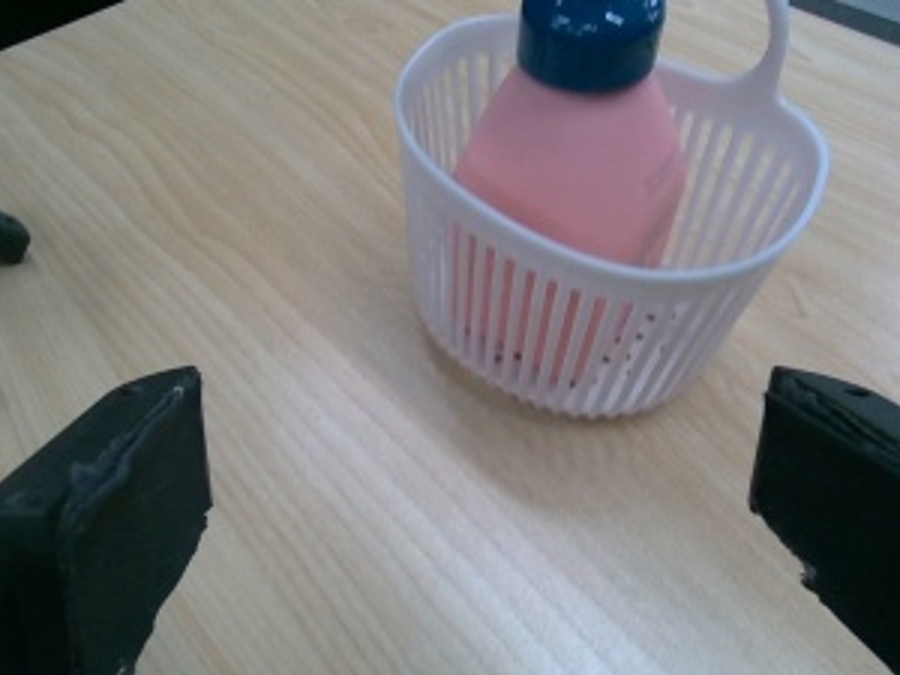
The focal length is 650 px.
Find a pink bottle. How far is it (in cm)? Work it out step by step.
Position in the image: (571, 160)
Opposite edges: (503, 86), (679, 145)
Size in pixels = sqrt((679 - 503)^2 + (145 - 86)^2) = 186 px
True size: about 5.5 cm
Distance from the camera = focal length * true size / size in pixels = 650 * 5.5 / 186 = 19.2 cm
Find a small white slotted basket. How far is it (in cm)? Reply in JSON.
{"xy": [622, 325], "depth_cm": 18.7}
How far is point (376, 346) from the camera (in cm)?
27.3
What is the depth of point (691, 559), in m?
0.214
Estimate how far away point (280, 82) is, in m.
0.393
